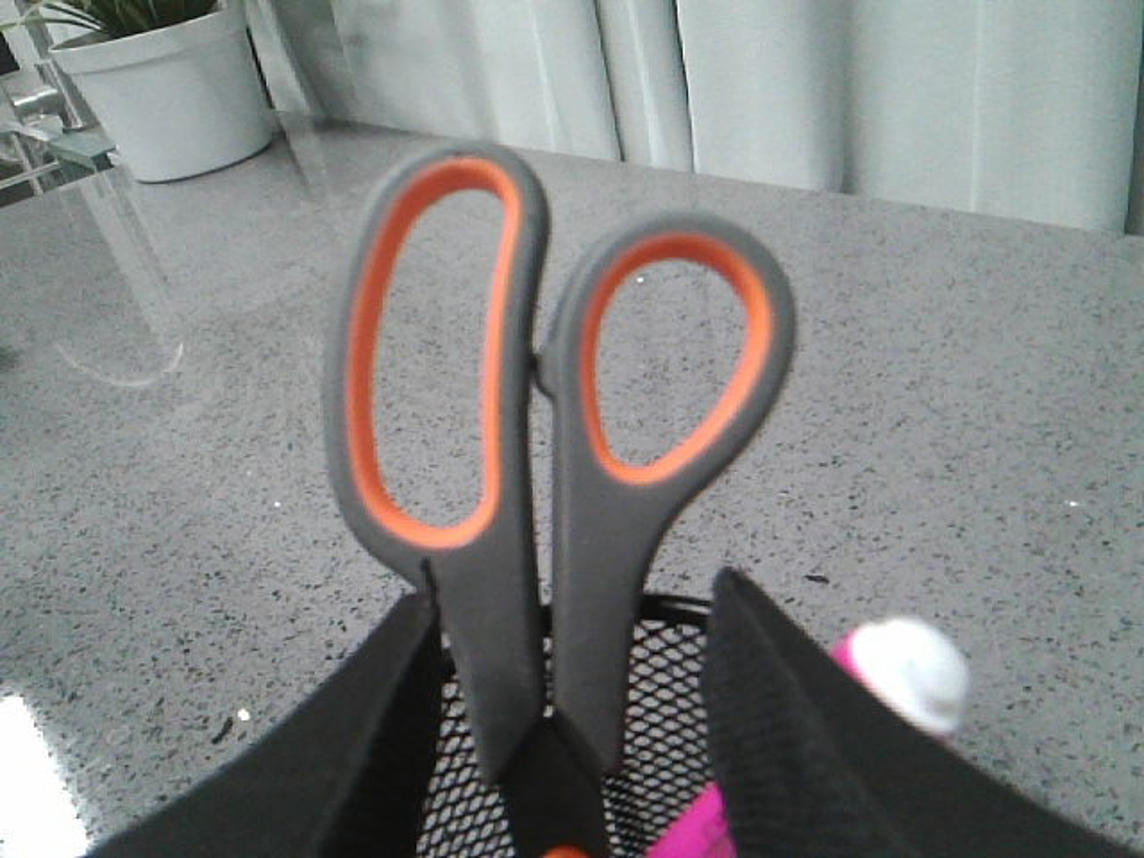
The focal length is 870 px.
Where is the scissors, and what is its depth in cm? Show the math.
Location: (614, 504)
Edge pixels: (326, 410), (669, 522)
Size in the image = √((669 - 326)² + (522 - 410)²) = 361 px
Actual size ≈ 4.4 cm
Depth = focal length × actual size / size in the image = 870 × 4.4 / 361 = 10.6 cm
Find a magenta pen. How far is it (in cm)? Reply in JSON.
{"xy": [900, 656], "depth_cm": 14.1}
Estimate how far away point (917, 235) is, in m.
0.471
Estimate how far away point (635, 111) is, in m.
0.633
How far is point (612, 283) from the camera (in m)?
0.104
